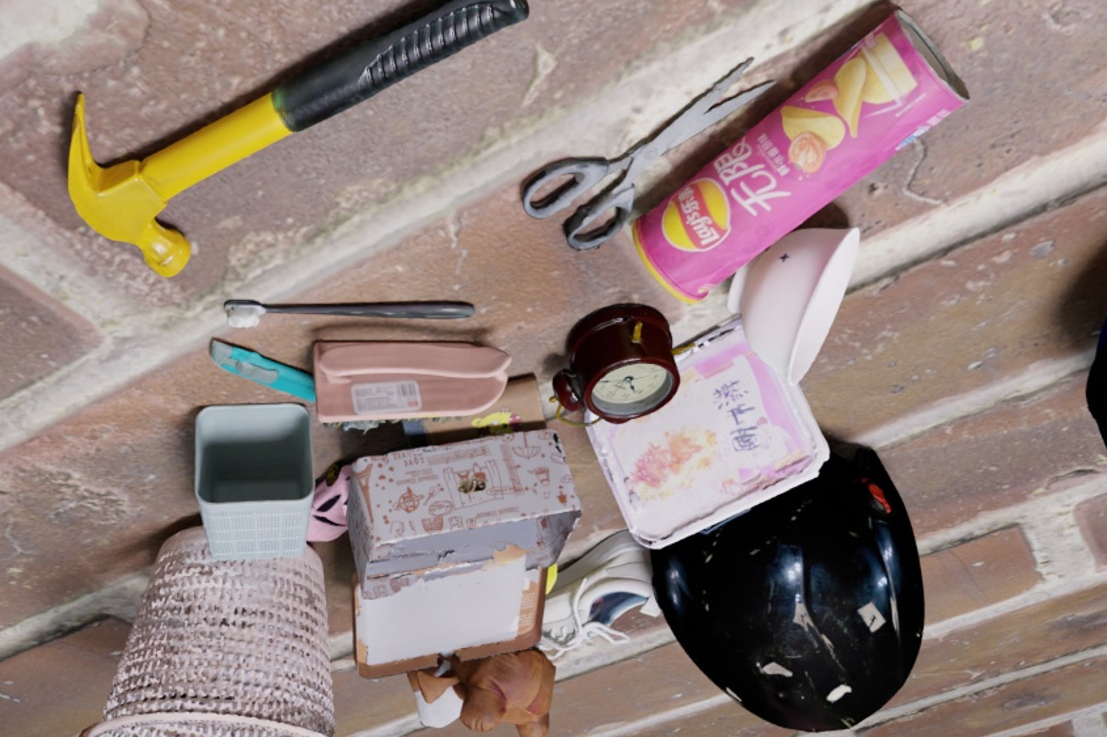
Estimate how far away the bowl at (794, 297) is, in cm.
85.6
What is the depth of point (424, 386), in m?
0.86
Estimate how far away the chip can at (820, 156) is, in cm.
75.8
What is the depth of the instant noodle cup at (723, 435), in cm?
96.3
